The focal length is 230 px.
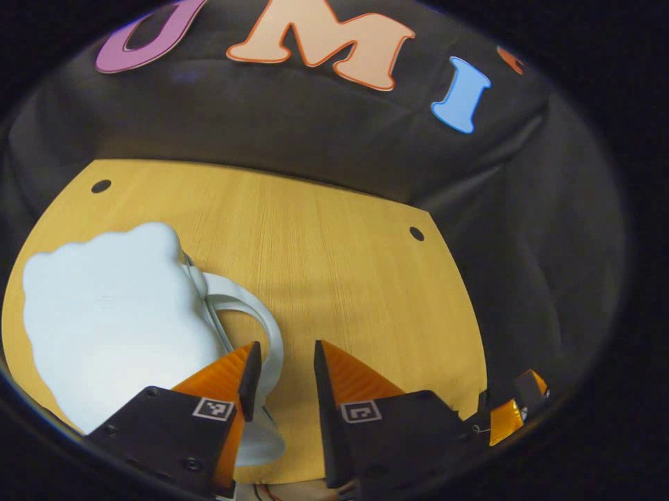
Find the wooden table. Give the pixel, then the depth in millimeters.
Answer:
[336,264], 421 millimeters

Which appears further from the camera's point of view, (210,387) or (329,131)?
(329,131)

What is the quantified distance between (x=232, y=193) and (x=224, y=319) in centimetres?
30.7

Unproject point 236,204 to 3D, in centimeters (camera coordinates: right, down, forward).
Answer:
(-19.8, -11.0, 41.7)

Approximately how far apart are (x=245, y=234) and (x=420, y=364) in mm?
432

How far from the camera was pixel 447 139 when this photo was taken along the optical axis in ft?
1.528

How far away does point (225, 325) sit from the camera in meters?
0.263

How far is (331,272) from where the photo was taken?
0.405 metres

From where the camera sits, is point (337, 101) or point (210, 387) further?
point (337, 101)

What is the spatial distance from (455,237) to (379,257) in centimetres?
35.4

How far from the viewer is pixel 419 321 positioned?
415mm

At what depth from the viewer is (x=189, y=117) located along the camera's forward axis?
315 mm

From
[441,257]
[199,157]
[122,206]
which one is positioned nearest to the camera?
[122,206]

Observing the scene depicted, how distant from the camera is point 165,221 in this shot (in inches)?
12.62

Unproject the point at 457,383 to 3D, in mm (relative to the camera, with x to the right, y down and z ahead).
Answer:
(289, 318, 350)

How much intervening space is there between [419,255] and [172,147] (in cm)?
68.2

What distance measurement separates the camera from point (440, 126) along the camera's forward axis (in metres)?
0.430

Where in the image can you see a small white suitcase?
(113, 327)

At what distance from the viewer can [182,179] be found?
0.395 m
